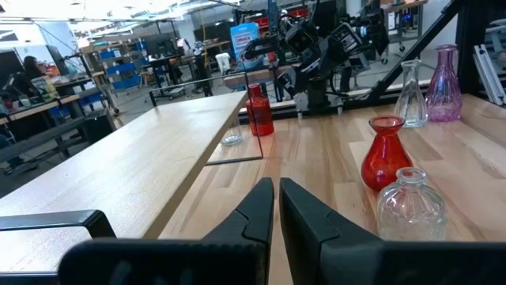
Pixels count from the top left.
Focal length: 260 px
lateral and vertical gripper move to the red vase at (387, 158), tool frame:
Right by 165 millimetres, down by 77 millimetres
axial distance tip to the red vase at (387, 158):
215 millimetres
